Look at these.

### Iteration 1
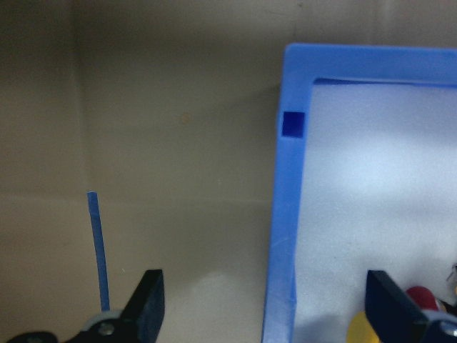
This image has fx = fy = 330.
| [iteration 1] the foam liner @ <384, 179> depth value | 241 mm. |
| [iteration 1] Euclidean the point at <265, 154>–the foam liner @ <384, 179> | 91 mm. |

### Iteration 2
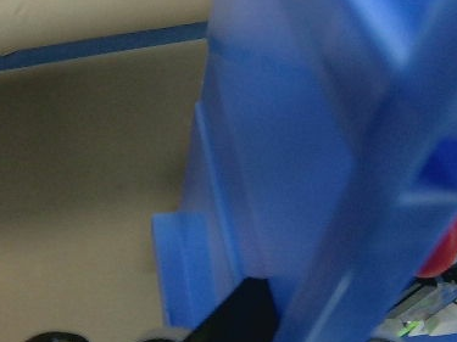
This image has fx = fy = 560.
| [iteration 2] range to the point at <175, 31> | 328 mm. |
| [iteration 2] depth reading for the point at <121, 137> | 341 mm. |
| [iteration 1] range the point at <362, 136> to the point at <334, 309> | 144 mm. |
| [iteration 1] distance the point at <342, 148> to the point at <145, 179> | 167 mm. |
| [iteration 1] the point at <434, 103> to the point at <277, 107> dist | 109 mm. |
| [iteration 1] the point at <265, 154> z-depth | 269 mm. |
